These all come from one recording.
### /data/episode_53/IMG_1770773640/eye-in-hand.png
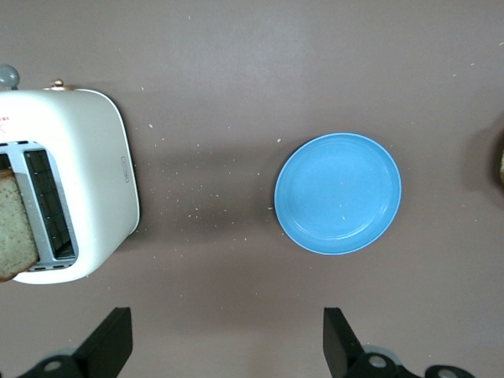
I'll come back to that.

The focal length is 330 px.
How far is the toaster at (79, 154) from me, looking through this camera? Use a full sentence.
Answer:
From where the picture was taken, the toaster at (79, 154) is about 35.2 cm away.
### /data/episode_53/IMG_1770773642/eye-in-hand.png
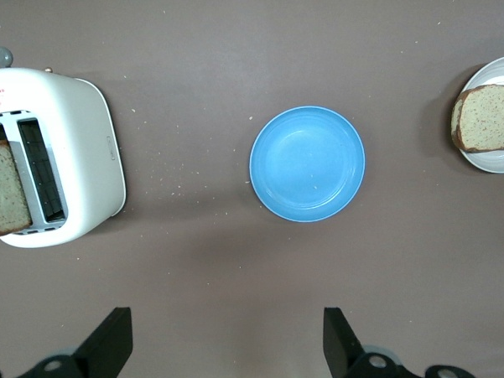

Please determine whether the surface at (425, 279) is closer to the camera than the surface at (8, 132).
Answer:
nope
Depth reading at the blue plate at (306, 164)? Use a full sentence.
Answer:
From the lens, the blue plate at (306, 164) is about 57.1 cm away.
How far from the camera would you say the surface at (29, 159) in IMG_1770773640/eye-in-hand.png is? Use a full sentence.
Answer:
The estimated depth of the surface at (29, 159) in IMG_1770773640/eye-in-hand.png from the camera is 35.2 cm.
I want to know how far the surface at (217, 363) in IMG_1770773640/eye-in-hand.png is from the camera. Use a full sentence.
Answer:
Along the camera's viewing axis, the surface at (217, 363) in IMG_1770773640/eye-in-hand.png is 61.5 cm out.
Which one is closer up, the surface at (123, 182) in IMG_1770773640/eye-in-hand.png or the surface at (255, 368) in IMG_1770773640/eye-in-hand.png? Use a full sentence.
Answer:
Of the two, the surface at (123, 182) in IMG_1770773640/eye-in-hand.png and the surface at (255, 368) in IMG_1770773640/eye-in-hand.png, the one nearest the camera is the surface at (123, 182) in IMG_1770773640/eye-in-hand.png.
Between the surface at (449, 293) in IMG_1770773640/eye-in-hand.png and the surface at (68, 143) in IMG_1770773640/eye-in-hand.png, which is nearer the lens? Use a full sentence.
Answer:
Of the surface at (68, 143) in IMG_1770773640/eye-in-hand.png and the surface at (449, 293) in IMG_1770773640/eye-in-hand.png, the lower depth value goes to the surface at (68, 143) in IMG_1770773640/eye-in-hand.png.
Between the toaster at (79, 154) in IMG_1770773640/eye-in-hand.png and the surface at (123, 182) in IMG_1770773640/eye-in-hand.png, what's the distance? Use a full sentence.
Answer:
The 3D distance between the toaster at (79, 154) in IMG_1770773640/eye-in-hand.png and the surface at (123, 182) in IMG_1770773640/eye-in-hand.png comes to 10.9 cm.
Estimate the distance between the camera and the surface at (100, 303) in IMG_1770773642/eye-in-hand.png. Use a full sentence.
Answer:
From where the picture was taken, the surface at (100, 303) in IMG_1770773642/eye-in-hand.png is about 60.6 cm away.
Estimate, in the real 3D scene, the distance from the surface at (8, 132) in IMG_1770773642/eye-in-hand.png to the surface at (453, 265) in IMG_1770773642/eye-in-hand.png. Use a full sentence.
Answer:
The estimated distance from the surface at (453, 265) in IMG_1770773642/eye-in-hand.png to the surface at (8, 132) in IMG_1770773642/eye-in-hand.png is 76.3 cm.
